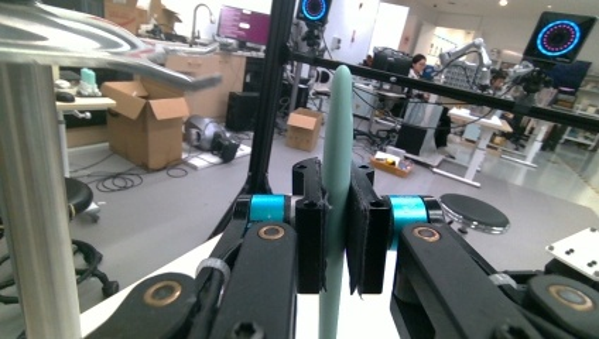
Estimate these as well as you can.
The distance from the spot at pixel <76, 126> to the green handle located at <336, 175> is 2.7 m.
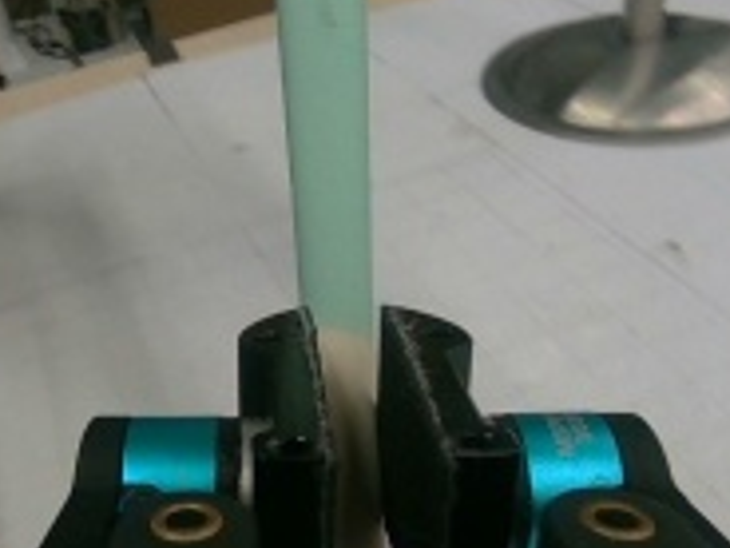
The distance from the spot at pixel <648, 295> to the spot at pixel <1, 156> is 0.3 m.
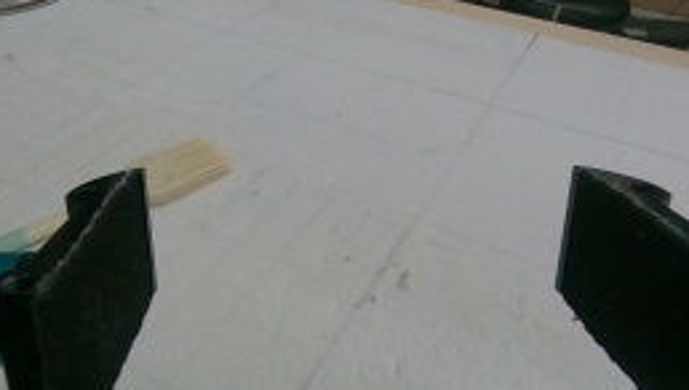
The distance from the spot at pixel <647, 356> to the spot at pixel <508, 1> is 1.2 m.
